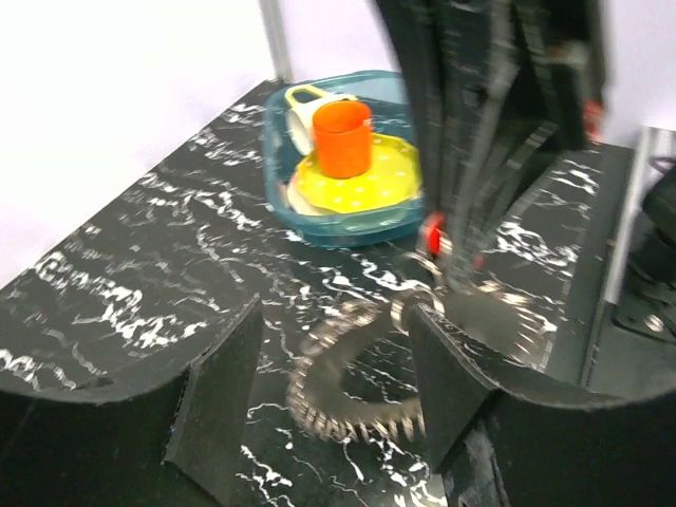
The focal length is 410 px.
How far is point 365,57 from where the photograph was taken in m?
0.827

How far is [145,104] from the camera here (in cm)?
70.4

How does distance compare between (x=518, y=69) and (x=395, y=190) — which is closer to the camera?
(x=518, y=69)

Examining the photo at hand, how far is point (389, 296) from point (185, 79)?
1.862 ft

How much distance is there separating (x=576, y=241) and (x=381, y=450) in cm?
36.9

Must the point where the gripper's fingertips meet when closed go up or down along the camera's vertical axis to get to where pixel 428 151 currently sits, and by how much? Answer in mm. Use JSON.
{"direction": "up", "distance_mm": 62}

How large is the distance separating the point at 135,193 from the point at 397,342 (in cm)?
52.5

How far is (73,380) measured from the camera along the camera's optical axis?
48.6 centimetres

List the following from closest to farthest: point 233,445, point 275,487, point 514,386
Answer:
point 514,386 → point 233,445 → point 275,487

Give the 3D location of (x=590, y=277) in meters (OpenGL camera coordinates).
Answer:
(0.311, -0.025, -0.505)

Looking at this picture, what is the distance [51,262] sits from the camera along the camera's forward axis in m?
0.621

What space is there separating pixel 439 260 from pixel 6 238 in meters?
0.666

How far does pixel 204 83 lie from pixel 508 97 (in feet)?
2.522

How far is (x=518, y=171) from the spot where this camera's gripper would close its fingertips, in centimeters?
10.1

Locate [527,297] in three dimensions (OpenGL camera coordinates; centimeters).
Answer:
(22.6, -4.8, -49.2)

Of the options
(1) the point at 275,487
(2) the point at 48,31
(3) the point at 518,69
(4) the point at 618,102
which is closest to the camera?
(3) the point at 518,69

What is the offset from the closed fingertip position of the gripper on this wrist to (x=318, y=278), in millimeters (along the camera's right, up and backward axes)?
(-26, -8, -395)

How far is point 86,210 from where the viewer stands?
2.218 ft

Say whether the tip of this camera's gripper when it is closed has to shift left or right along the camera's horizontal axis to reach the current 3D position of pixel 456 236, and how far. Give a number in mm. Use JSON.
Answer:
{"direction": "right", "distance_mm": 49}

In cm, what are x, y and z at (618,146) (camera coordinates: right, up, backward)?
(44.8, 17.8, -65.4)

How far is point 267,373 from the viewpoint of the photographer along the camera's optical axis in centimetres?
46.5

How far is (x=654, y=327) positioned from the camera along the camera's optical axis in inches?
17.27

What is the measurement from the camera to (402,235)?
1.850 ft

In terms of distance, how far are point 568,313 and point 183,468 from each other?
498 millimetres

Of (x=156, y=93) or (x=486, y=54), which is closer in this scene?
(x=486, y=54)

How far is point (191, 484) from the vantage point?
0.085 m
